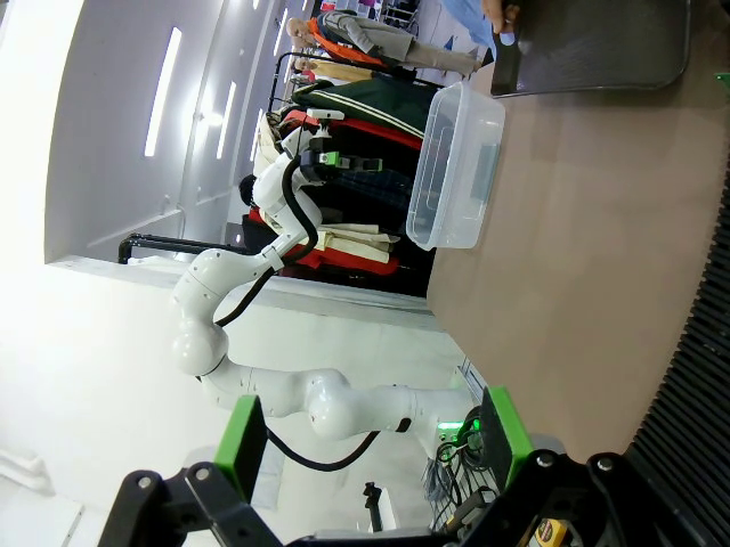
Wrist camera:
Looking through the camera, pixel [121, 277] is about 185.1 centimeters away.
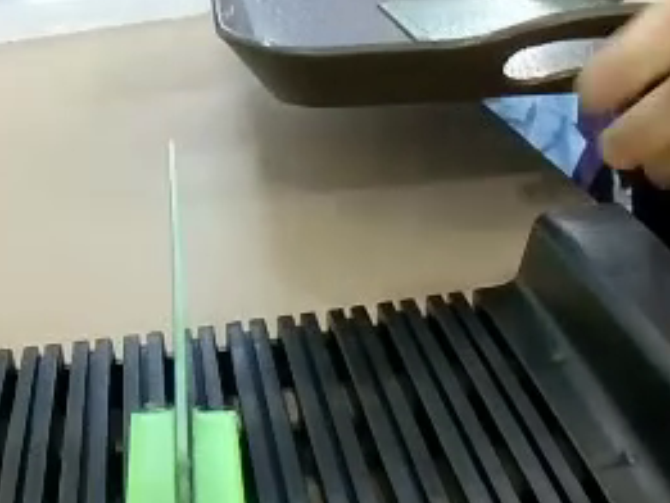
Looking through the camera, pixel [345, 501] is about 21.9 centimeters away.
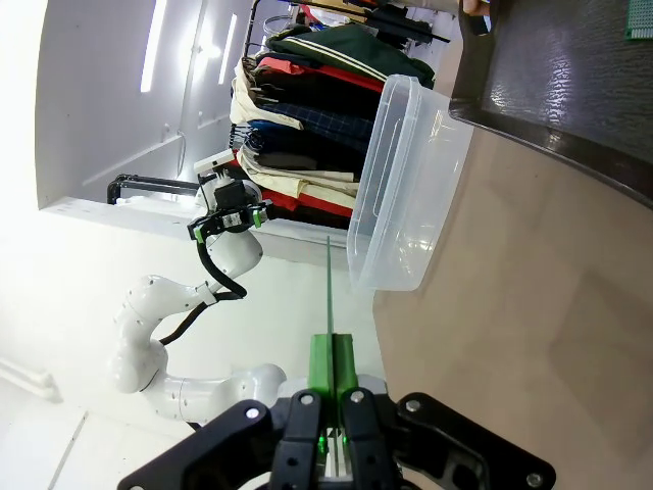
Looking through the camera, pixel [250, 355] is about 209.8 centimeters away.
